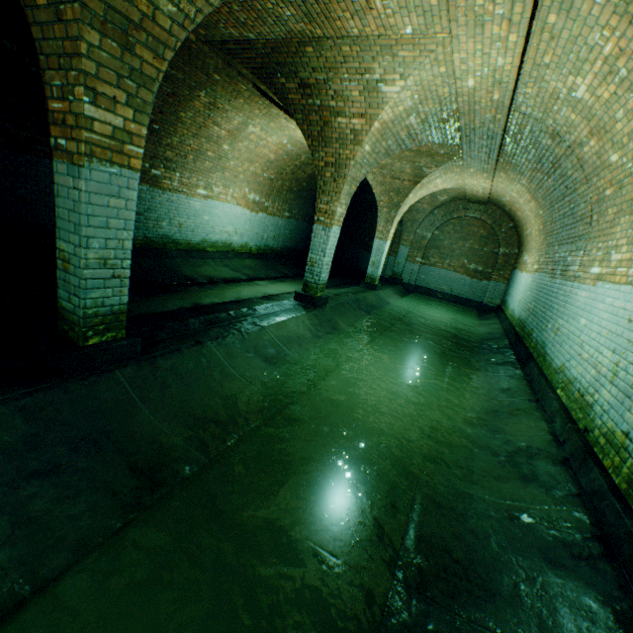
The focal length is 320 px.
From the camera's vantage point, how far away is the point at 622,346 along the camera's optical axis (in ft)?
10.8

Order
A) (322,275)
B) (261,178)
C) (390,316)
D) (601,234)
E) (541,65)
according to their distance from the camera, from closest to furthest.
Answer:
(541,65), (601,234), (322,275), (390,316), (261,178)

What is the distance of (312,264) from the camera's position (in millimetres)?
7316

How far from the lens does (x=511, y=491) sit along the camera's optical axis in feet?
9.96

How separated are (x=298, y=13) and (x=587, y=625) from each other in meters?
6.56

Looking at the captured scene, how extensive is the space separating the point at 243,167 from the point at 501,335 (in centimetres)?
968

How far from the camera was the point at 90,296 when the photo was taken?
2.88 m

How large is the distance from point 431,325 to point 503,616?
8.98 metres

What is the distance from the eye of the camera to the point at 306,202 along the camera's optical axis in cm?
1507

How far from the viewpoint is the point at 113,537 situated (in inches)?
80.0

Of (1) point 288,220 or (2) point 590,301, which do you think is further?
(1) point 288,220

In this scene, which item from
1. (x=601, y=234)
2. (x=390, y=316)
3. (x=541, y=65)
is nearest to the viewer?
(x=541, y=65)

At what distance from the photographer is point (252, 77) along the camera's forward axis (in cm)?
634

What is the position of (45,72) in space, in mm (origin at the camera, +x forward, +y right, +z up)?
(2475, -2115, 1906)

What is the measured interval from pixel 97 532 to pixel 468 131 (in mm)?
8141

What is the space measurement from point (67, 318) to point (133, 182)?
4.68ft

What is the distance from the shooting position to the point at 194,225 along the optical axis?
9883mm

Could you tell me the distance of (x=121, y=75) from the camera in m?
2.49

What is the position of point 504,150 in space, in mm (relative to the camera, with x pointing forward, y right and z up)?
(7305, 4349, 3824)

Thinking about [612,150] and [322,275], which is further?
[322,275]

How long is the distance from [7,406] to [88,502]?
3.29 ft

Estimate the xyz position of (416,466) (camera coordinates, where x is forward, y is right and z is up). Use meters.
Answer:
(3.47, 1.10, -1.64)

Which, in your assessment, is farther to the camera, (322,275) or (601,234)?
(322,275)
